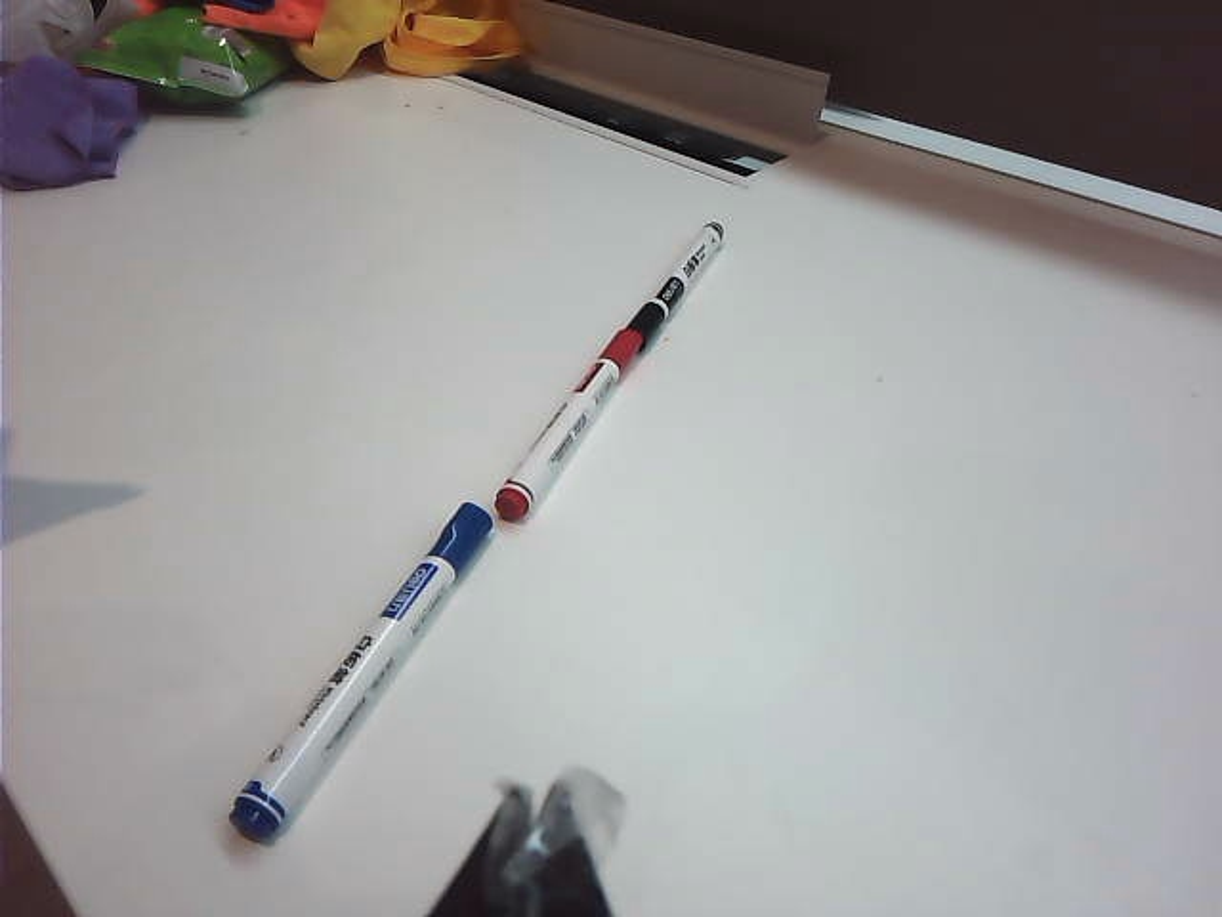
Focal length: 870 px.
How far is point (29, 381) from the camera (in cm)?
44.7
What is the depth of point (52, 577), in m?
0.346
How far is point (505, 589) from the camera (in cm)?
34.4
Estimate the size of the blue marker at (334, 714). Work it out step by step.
Real span ≈ 14.3 cm
Edge pixels: (244, 833), (487, 514)
Apparent span = sqrt((487 - 244)^2 + (833 - 514)^2) = 401 px
